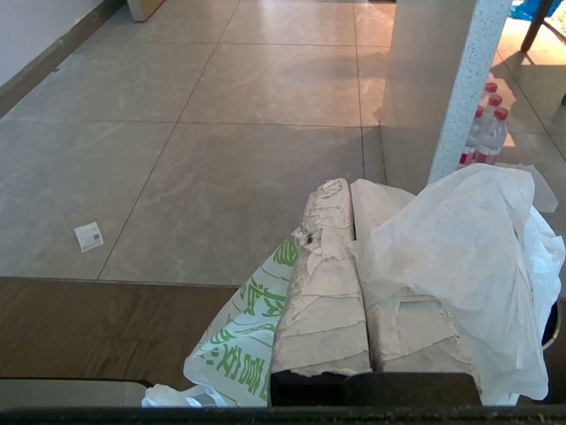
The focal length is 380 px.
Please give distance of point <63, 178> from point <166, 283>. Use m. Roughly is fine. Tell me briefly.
Point <63, 178> and point <166, 283> are 0.5 meters apart.

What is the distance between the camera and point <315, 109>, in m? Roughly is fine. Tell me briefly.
The estimated depth of point <315, 109> from the camera is 1.3 meters.

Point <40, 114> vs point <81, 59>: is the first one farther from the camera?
no

